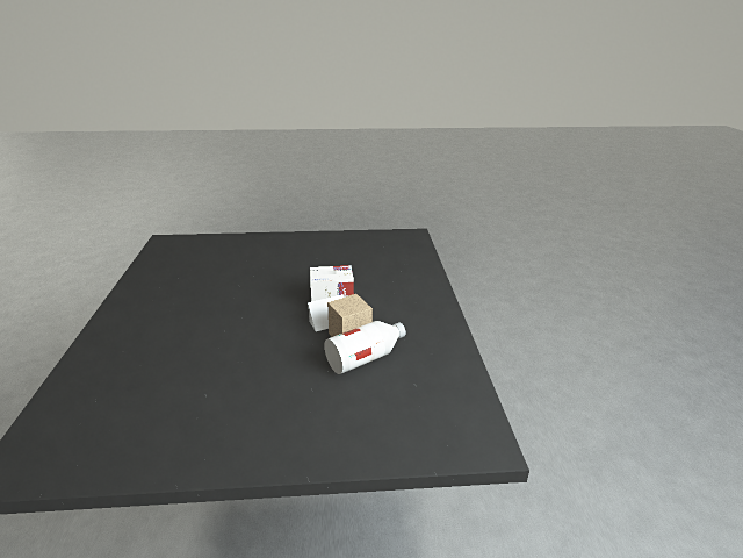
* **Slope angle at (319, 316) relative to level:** 49 deg
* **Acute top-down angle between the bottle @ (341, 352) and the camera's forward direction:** 56 deg
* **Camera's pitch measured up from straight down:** 60 deg
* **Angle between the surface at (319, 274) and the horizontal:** 2 deg
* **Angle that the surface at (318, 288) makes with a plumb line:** 0 deg
